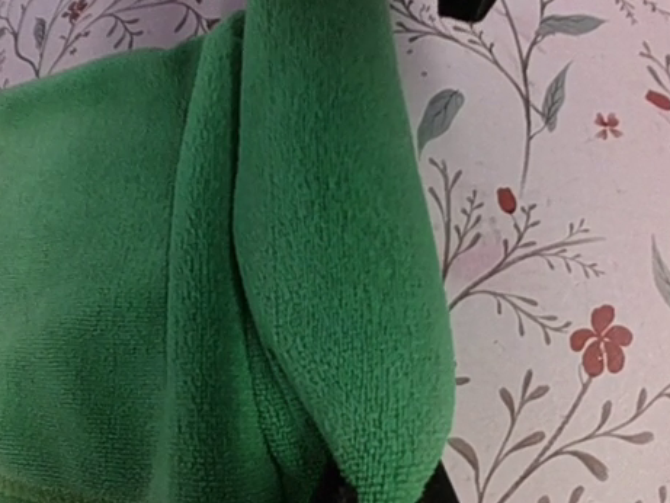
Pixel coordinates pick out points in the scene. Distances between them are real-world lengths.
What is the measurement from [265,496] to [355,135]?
0.256 ft

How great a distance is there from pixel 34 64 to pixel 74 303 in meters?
0.144

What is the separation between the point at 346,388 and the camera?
0.082 m

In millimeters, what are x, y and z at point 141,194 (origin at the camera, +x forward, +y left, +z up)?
(136, 56, 16)

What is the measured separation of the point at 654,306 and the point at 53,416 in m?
0.166

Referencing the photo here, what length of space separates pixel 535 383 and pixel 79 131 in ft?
0.524

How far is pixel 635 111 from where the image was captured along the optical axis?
0.137 metres

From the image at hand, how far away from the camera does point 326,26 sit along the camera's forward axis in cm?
10.6

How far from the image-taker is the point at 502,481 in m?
0.109

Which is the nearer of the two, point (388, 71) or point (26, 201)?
point (388, 71)

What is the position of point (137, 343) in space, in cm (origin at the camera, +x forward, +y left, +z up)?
(11.9, 5.1, -2.4)

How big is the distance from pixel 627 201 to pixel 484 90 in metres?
0.058

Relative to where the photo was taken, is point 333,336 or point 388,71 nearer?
point 333,336

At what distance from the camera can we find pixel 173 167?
0.137 m

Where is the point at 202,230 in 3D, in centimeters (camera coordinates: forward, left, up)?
(11.1, 3.0, 0.5)

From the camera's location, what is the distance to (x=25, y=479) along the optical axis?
0.110 m

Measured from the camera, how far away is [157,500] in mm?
98

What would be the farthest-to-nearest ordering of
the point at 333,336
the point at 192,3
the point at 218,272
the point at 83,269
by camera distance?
the point at 192,3 > the point at 83,269 > the point at 218,272 > the point at 333,336

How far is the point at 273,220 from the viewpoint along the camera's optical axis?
0.097 meters

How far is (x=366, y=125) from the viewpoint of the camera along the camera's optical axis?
10.2 cm

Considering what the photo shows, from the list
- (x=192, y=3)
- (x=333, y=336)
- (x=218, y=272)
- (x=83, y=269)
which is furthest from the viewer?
(x=192, y=3)

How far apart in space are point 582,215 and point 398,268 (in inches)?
2.79

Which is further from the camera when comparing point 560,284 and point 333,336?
point 560,284
